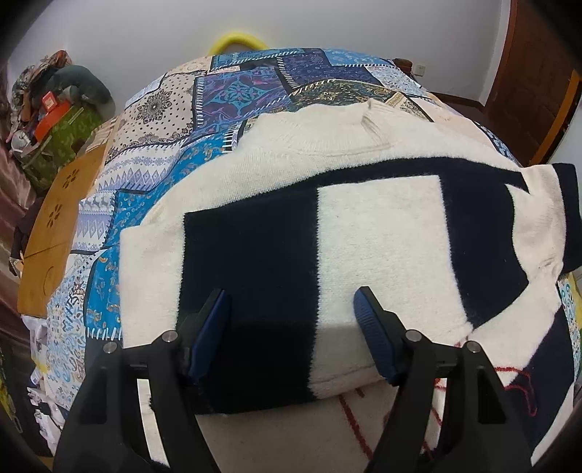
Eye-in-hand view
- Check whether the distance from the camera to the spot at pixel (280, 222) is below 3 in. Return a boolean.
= false
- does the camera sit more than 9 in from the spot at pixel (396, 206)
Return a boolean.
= false
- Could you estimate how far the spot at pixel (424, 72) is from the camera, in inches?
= 45
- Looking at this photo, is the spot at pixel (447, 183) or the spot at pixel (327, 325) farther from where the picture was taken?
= spot at pixel (447, 183)
